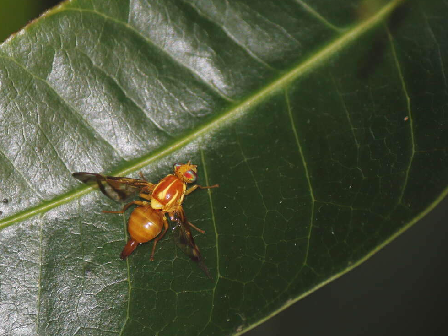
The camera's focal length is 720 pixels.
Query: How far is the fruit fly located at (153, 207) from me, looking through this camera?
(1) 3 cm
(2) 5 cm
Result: 2
